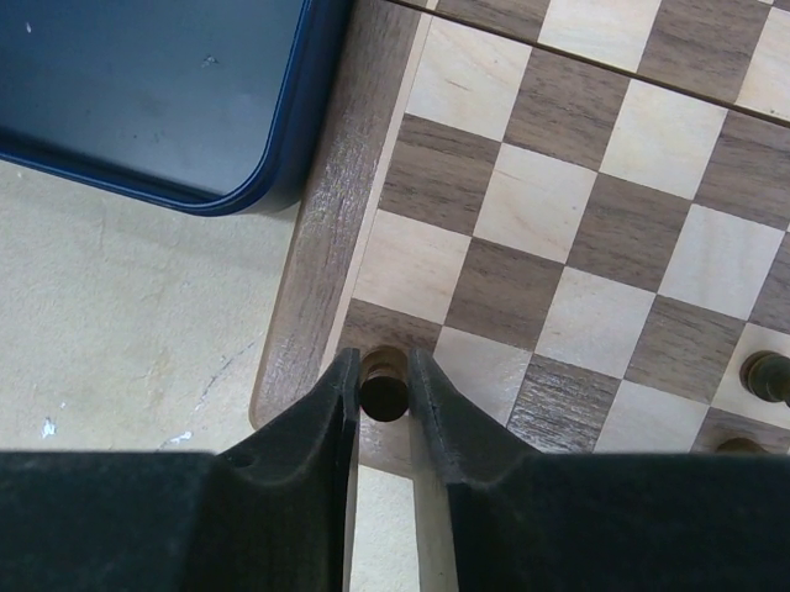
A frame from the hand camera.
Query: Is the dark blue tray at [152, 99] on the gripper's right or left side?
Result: left
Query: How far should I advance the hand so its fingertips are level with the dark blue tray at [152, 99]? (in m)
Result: about 0.091 metres
